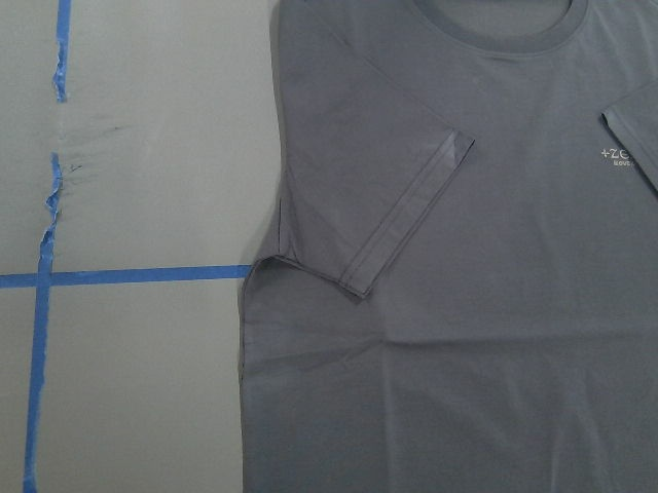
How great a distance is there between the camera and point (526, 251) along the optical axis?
395 mm

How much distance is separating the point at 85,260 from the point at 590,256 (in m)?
0.40

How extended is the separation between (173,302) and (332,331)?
122mm

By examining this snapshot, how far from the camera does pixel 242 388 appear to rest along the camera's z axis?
1.148ft

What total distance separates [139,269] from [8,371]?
0.367 ft

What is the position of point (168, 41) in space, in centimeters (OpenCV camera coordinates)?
(-13.7, -17.7, 40.7)

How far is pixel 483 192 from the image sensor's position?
1.324 ft

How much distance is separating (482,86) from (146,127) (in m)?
0.29

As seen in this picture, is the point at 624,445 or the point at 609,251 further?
the point at 609,251

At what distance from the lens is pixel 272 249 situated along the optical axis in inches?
14.80

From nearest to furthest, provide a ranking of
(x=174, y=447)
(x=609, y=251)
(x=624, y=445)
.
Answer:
(x=174, y=447) < (x=624, y=445) < (x=609, y=251)

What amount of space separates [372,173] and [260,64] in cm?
13.6

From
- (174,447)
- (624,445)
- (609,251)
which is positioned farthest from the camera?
(609,251)

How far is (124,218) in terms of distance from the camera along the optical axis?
1.211 ft

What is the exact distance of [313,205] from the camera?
0.39 m

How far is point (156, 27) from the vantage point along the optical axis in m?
0.41

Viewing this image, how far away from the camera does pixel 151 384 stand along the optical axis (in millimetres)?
344

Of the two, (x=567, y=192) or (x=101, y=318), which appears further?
(x=567, y=192)

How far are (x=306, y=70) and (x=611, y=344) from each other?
0.34 meters

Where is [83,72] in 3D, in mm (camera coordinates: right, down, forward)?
(-202, -146, 393)

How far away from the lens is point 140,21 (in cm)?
40.8

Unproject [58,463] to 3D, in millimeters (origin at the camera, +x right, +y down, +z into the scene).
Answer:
(-186, 147, 326)
